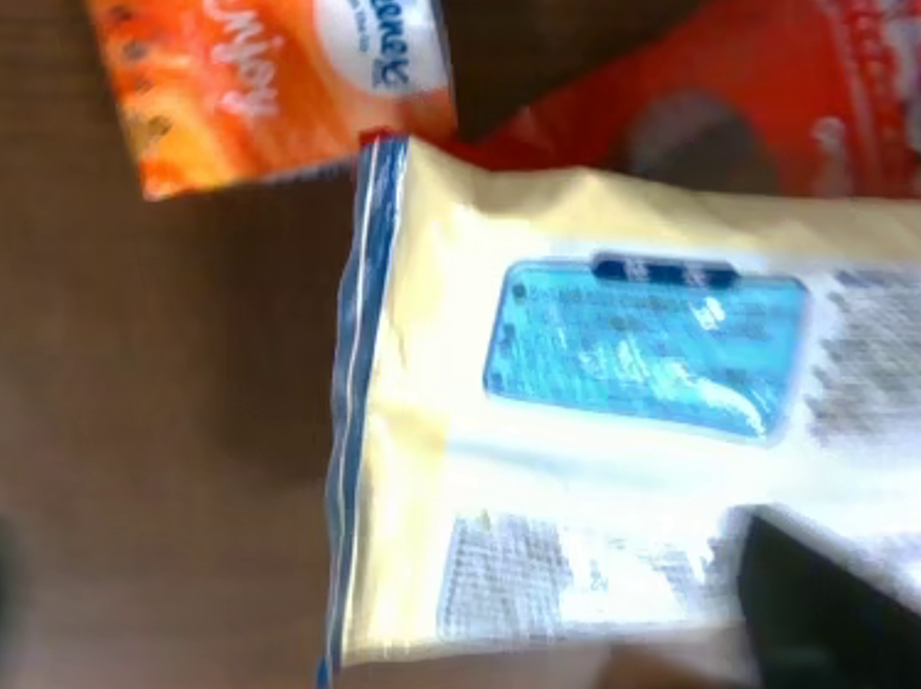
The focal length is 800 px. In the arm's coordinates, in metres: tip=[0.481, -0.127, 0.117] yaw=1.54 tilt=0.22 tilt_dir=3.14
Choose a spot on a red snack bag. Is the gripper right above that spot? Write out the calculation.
Red snack bag: pixel (845, 84)
Going straight down, the gripper lands at: (370, 362)
Gap right in the image ≈ 0.101 m
Gap up in the image ≈ 0.056 m
Image right, in the arm's axes = (cos(yaw), sin(yaw)) = (cos(1.54), sin(1.54)) = (0.031, 1.000)
Image up, in the arm's axes = (-sin(yaw), cos(yaw)) = (-1.000, 0.031)
Move = gap right * image right + gap up * image up = 0.101 * (0.031, 1.000) + 0.056 * (-1.000, 0.031) = (-0.053, 0.103) m
New position = tip + move = (0.481, -0.127) + (-0.053, 0.103) = (0.428, -0.024) m
Length of the move = sqrt((-0.053)^2 + 0.103^2) = 0.116 m
Lined up (within 0.02 m)? 0.116 >= 0.02, so no
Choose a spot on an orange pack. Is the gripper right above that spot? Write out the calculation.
Orange pack: pixel (264, 20)
Going straight down, the gripper lands at: (370, 362)
Gap right in the image ≈ -0.024 m
Gap up in the image ≈ 0.067 m
Image right, in the arm's axes = (cos(yaw), sin(yaw)) = (cos(1.54), sin(1.54)) = (0.031, 1.000)
Image up, in the arm's axes = (-sin(yaw), cos(yaw)) = (-1.000, 0.031)
Move = gap right * image right + gap up * image up = -0.024 * (0.031, 1.000) + 0.067 * (-1.000, 0.031) = (-0.068, -0.022) m
New position = tip + move = (0.481, -0.127) + (-0.068, -0.022) = (0.413, -0.149) m
Length of the move = sqrt((-0.068)^2 + (-0.022)^2) = 0.071 m
Lined up (within 0.02 m)? 0.071 >= 0.02, so no
